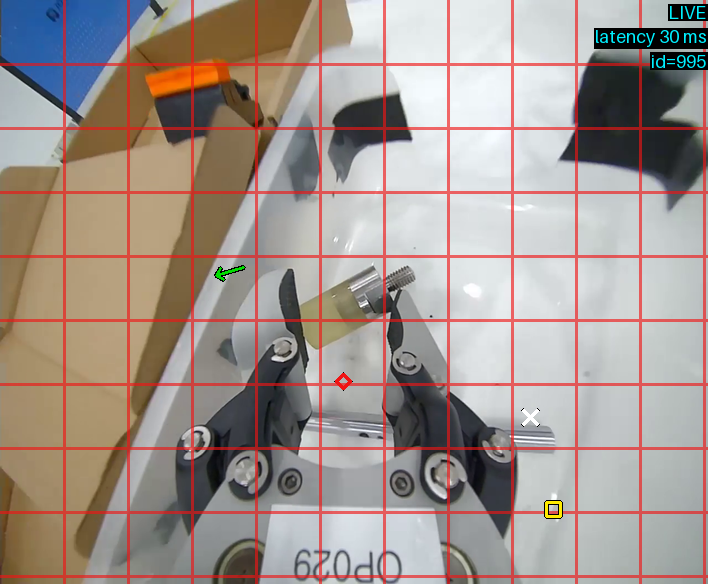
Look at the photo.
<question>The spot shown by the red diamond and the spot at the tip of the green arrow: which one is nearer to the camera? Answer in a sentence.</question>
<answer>The nearer one is the spot at the tip of the green arrow.</answer>
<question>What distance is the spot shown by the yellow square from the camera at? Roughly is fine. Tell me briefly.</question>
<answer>Around 129 mm.</answer>
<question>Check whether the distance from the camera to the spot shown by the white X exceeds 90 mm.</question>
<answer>Yep.</answer>
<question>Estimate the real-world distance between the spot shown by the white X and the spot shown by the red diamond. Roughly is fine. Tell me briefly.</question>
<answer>~112 mm</answer>
